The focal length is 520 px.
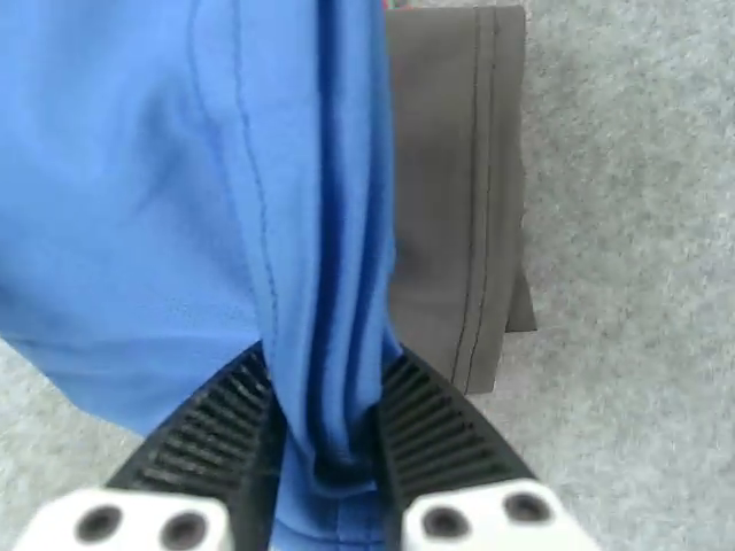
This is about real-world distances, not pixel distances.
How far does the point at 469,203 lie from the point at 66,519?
6.51 inches

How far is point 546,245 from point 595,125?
5.9 cm

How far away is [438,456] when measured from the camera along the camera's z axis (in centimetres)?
9.0

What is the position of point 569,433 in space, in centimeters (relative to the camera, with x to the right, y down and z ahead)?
(10.3, 8.1, 26.0)

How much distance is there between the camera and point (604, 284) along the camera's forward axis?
25.0cm

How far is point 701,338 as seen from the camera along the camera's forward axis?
25.2cm

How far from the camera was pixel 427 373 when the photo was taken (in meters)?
0.110

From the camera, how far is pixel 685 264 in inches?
9.77

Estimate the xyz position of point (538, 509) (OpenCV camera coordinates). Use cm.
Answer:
(2.6, 3.5, 7.8)

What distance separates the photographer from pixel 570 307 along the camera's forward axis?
25.2 cm

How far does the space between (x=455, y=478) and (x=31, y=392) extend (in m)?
0.258

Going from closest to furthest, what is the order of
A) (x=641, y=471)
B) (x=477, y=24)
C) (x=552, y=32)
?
(x=477, y=24), (x=552, y=32), (x=641, y=471)

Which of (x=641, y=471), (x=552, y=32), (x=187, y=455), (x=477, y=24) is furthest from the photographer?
(x=641, y=471)

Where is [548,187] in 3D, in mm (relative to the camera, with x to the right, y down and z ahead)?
(88, -39, 245)

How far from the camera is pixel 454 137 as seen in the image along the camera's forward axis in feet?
0.652

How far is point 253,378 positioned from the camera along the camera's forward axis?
0.355 feet

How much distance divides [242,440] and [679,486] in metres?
0.259

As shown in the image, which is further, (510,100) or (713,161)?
(713,161)

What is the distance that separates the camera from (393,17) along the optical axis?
7.70 inches

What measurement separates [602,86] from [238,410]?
0.729ft

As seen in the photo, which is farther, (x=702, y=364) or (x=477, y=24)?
(x=702, y=364)

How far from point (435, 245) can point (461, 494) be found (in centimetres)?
13.5

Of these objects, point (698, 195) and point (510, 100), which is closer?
point (510, 100)
